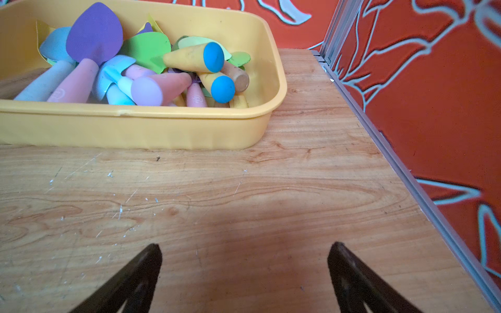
Q1. Sharing only one half of the picture, left or right, which half would mostly show the storage box at column 79, row 123?
A1. left

Q2. To push the purple shovel at column 94, row 40 out of the shot without it ever being centred, should the camera turn left or right?
A2. right

Q3. Would the storage box at column 79, row 123 sit on the left once the photo is rotated through 180 degrees?
A3. no

Q4. Someone directly in front of the camera, looking back at it, wants to face the purple shovel at column 94, row 40. Should they turn left or right?
A4. right

